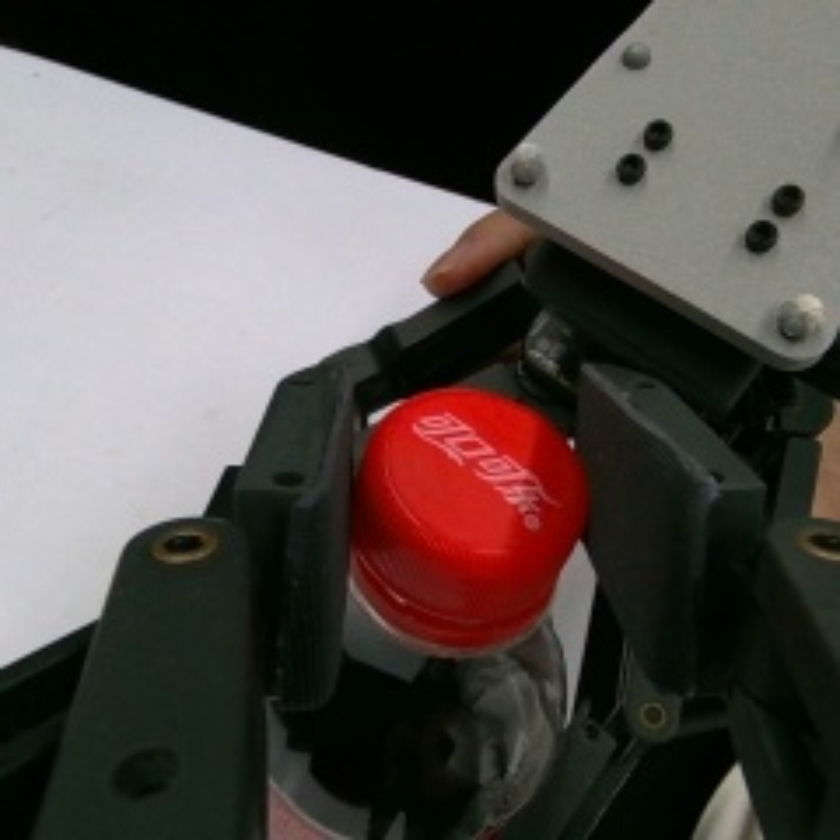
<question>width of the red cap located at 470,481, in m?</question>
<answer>0.029 m.</answer>
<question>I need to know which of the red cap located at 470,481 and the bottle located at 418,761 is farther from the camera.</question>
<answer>The bottle.</answer>
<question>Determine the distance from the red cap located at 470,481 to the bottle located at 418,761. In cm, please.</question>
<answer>5.3 cm.</answer>
